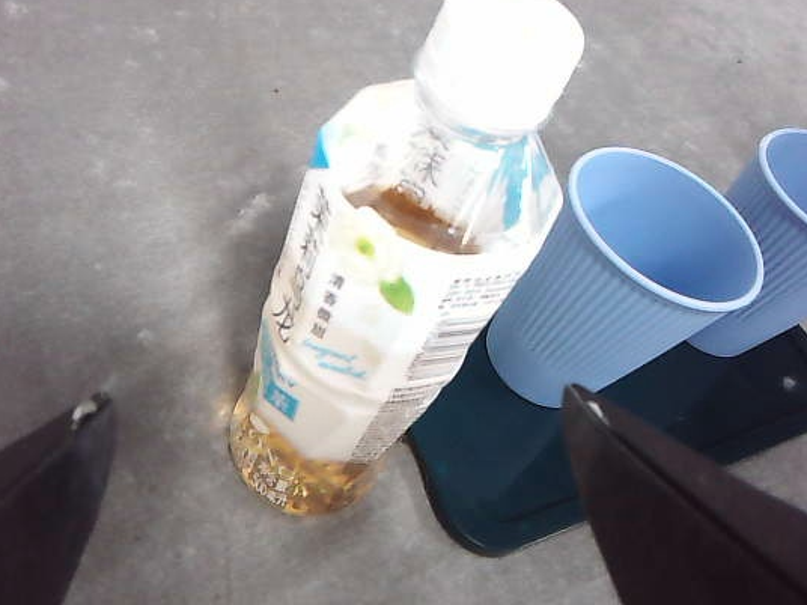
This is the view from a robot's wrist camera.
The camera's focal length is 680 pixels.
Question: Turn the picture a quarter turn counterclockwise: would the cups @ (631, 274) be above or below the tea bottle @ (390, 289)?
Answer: above

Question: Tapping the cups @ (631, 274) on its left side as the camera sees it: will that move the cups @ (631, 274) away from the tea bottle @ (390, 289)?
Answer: yes

